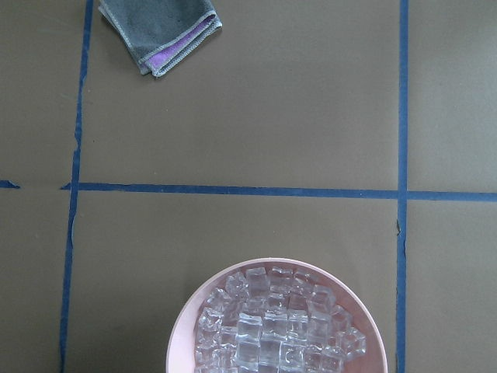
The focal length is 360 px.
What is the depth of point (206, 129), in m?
0.447
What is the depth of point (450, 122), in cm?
42.0
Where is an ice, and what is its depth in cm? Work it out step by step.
Location: (258, 279)
Edges: (248, 284), (268, 281)
Apparent size = √((268 - 248)² + (284 - 281)²) = 20 px
Actual size ≈ 2.1 cm
Depth = focal length × actual size / apparent size = 360 × 2.1 / 20 = 37.8 cm
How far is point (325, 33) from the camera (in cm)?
44.2
